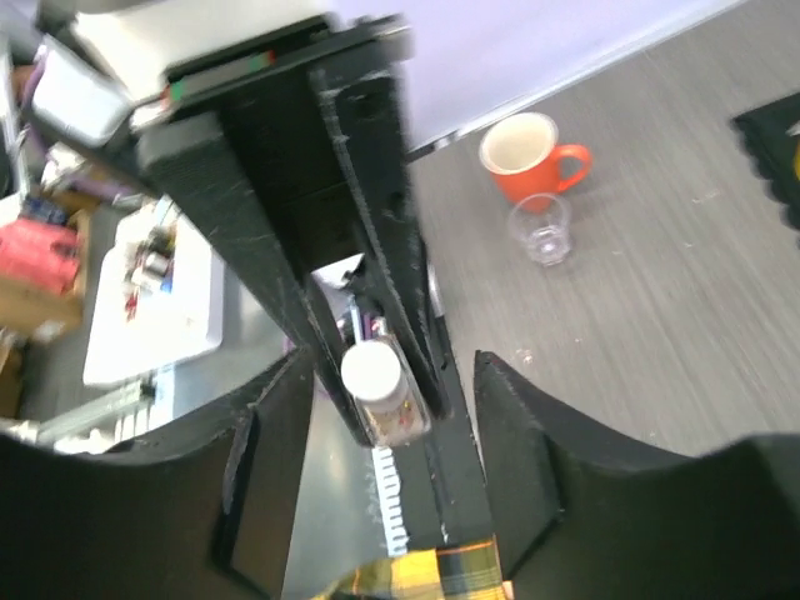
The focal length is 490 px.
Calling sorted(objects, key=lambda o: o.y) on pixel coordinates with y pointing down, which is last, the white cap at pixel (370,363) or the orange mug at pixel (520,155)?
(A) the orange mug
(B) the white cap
B

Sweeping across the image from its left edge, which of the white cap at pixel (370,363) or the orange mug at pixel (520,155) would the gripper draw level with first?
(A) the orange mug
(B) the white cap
B

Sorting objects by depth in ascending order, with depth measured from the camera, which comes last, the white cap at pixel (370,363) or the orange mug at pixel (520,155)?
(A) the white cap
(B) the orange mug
B

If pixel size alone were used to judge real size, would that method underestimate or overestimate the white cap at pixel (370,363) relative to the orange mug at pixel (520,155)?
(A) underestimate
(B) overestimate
B

